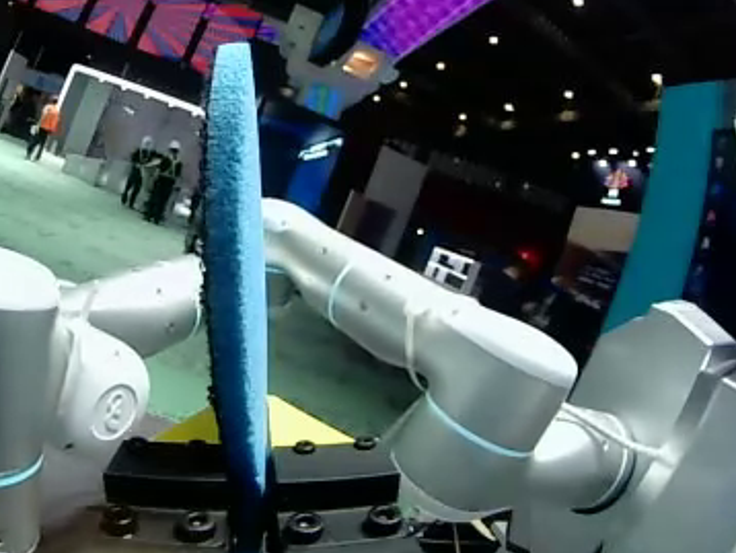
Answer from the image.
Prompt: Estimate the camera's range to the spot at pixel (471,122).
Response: I'd say 6.422 m.

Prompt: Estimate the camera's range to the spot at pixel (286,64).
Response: I'd say 6.274 m.

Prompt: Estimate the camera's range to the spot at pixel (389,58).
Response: I'd say 6.521 m.

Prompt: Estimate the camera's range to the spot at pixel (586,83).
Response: I'd say 5.383 m.

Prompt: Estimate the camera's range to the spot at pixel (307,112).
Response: I'd say 6.403 m.

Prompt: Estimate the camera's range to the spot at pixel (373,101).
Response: I'd say 6.537 m.

